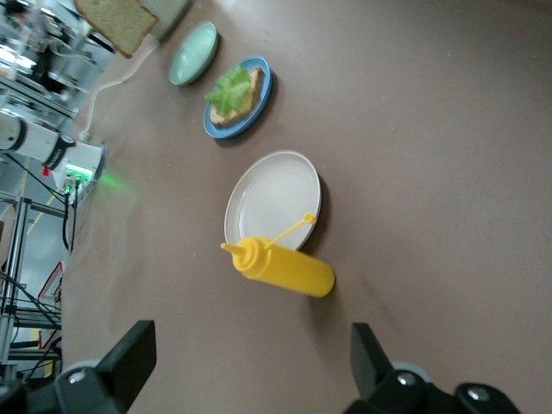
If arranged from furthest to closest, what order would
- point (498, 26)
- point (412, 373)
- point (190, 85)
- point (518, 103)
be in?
point (190, 85) → point (498, 26) → point (518, 103) → point (412, 373)

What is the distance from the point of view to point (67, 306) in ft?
3.11

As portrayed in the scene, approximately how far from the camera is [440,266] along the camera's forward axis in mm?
366

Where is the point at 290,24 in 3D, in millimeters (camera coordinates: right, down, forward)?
(27, -404, 729)

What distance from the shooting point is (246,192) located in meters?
0.60

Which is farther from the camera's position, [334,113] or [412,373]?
[334,113]

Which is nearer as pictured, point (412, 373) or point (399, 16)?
point (412, 373)

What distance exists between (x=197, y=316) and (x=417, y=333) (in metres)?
0.38

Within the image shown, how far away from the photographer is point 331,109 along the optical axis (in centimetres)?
55.8

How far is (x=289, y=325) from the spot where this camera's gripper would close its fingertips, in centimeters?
31.5

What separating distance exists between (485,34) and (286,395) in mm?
533

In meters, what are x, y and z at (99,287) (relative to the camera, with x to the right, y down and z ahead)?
(-0.466, 0.207, 0.865)

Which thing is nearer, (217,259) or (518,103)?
(518,103)

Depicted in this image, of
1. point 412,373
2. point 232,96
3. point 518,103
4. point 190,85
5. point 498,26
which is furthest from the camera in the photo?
point 190,85

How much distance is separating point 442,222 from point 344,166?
0.17 m

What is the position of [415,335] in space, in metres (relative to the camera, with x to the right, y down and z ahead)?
(0.147, 0.137, 0.356)

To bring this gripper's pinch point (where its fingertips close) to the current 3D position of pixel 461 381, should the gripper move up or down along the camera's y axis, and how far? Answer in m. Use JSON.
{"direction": "down", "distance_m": 0.106}

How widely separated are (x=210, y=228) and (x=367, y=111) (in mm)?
358

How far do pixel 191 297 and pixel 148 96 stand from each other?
0.79m

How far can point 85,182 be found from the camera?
1.19 metres

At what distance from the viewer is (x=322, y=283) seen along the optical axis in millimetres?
419

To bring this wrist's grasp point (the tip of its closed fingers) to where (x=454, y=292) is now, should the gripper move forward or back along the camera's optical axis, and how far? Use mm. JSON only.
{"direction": "forward", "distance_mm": 184}

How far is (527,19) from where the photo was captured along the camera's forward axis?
40.1cm

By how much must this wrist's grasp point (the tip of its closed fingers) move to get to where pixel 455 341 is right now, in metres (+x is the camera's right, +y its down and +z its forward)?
(0.189, 0.074, 0.167)

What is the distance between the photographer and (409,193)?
0.42m

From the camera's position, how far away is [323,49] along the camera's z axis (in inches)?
24.74

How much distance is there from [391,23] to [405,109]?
18.1 centimetres
